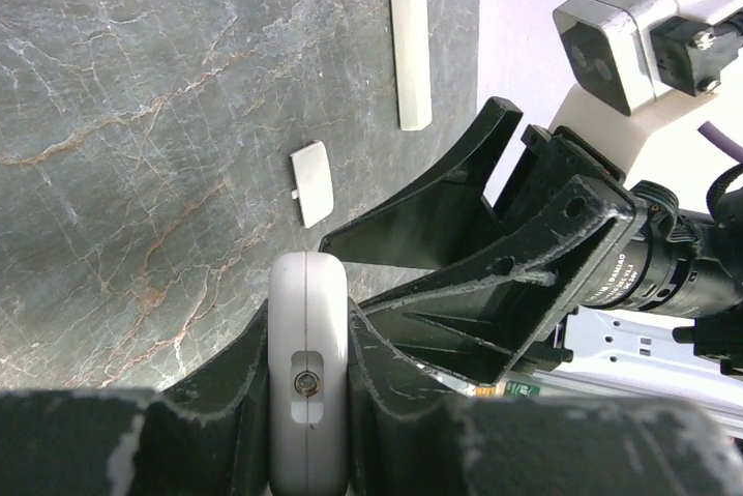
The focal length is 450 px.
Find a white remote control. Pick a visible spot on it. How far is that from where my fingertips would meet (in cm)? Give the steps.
Where the fingertips would meet: at (309, 304), depth ≈ 14.9 cm
White remote control: at (306, 279), depth ≈ 9.1 cm
Ahead = object depth - fingertip depth = 9.1 - 14.9 = -5.8 cm
Right of the fingertips ≈ 0.0 cm
Down from the fingertips ≈ -1.2 cm
Distance = sqrt(ahead^2 + right^2 + down^2) = sqrt((-5.8)^2 + 0.0^2 + (-1.2)^2) = 5.9 cm
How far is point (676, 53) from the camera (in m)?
0.15
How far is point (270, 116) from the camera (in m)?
0.25
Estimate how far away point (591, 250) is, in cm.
15.6
